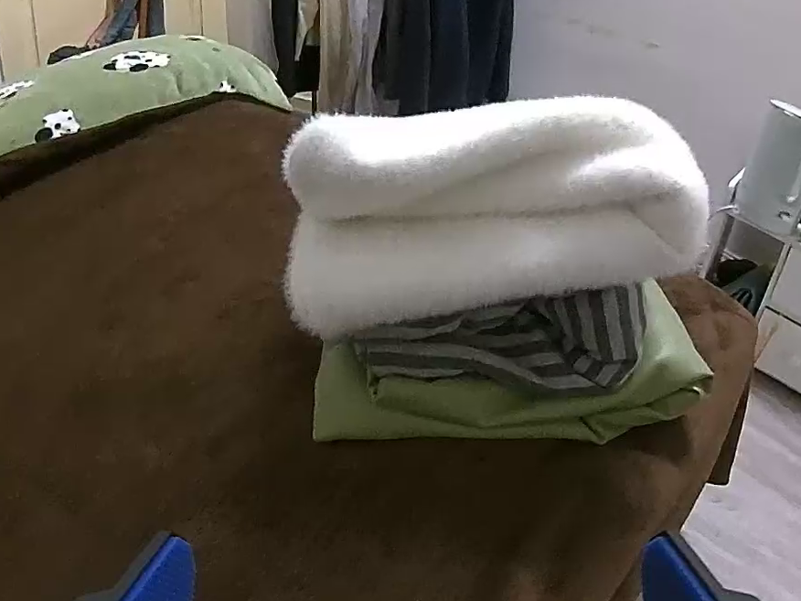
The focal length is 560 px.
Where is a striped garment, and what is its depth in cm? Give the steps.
Pixel: (577, 342)
Opposite edges: (369, 374), (643, 335)
Size in the image = √((643 - 369)² + (374 - 335)²) = 277 px
True size ≈ 18.3 cm
Distance = focal length · true size / size in the image = 560 · 18.3 / 277 = 37.0 cm
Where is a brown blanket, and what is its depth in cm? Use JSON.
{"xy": [84, 371], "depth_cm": 43.7}
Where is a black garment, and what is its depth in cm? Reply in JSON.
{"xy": [297, 74], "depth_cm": 141.9}
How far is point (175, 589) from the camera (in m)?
0.099
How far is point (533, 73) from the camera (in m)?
1.434
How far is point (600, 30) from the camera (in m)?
1.229
